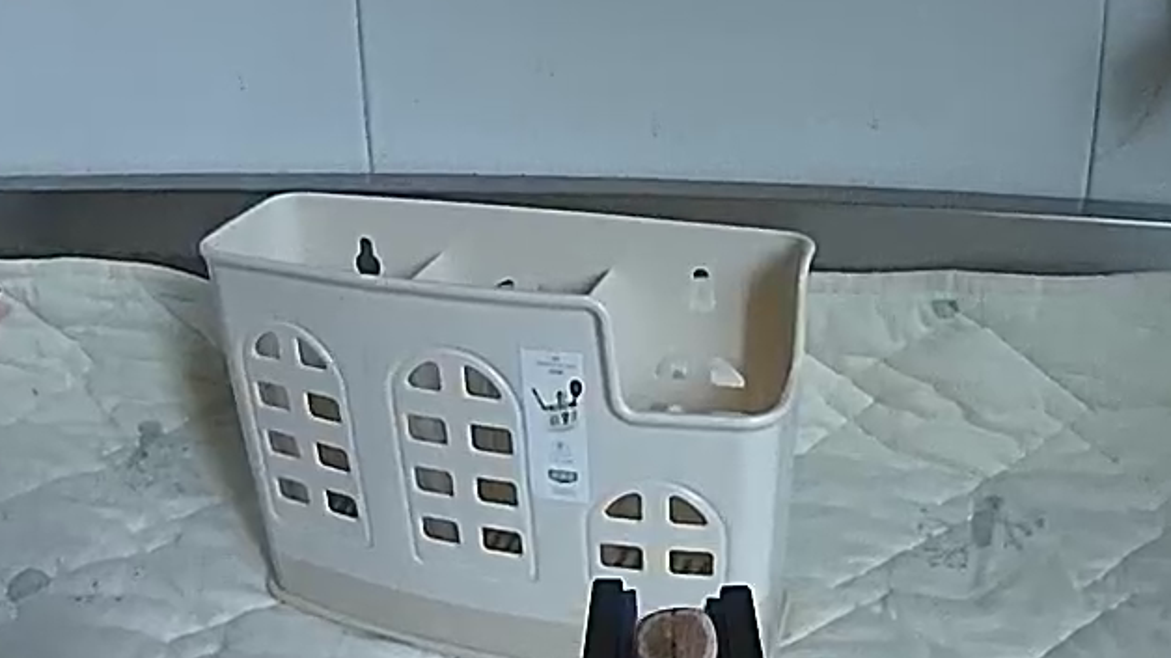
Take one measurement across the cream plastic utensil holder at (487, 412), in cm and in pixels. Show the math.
Physical span ≈ 15.5 cm
Opposite edges: (470, 654), (511, 207)
Apparent span = √((511 − 470)² + (654 − 207)²) = 449 px
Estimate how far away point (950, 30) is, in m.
0.470
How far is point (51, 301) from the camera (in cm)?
53.4
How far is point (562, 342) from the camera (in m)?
0.325
